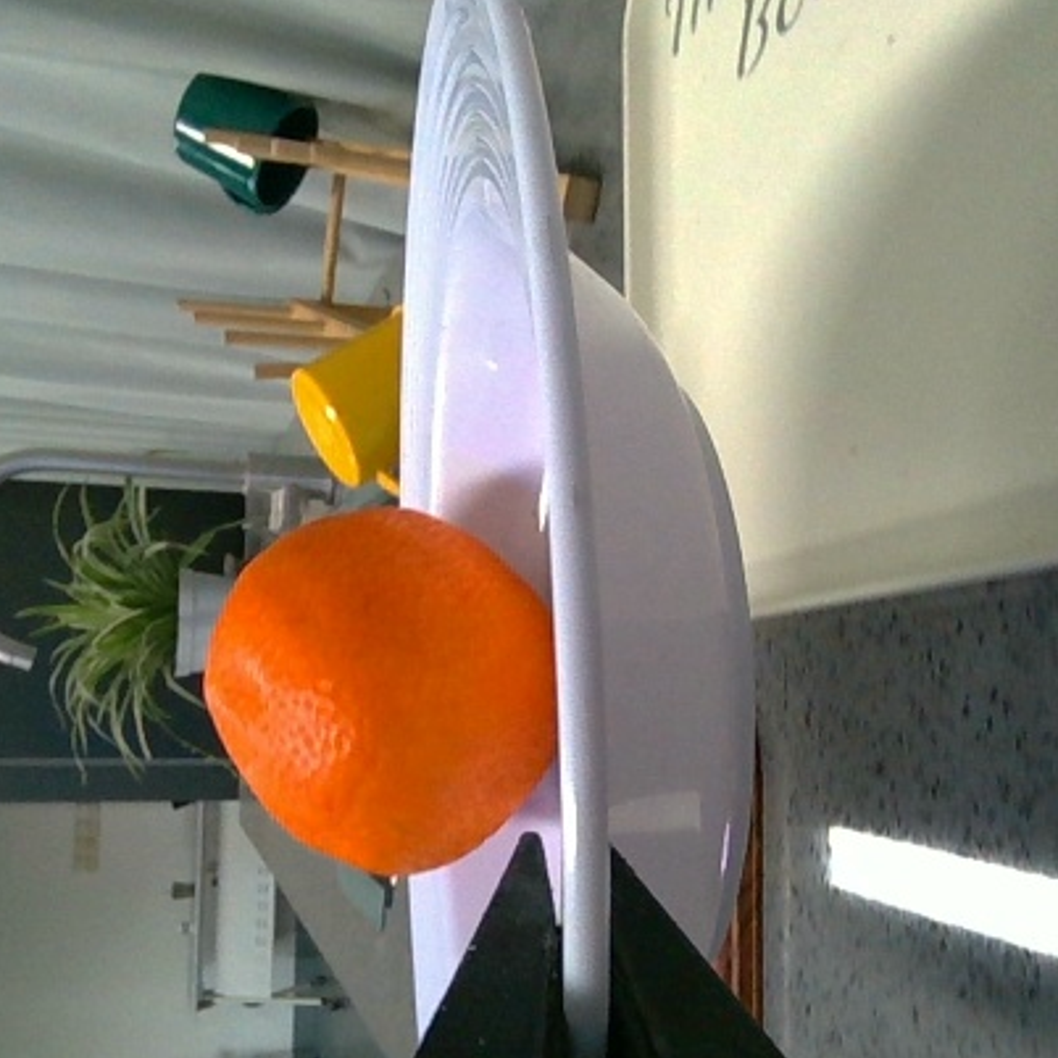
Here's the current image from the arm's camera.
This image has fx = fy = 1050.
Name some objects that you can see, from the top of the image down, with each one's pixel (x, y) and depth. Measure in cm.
green mug: [206, 103], 64.0 cm
yellow mug: [346, 398], 50.5 cm
orange fruit: [380, 680], 14.4 cm

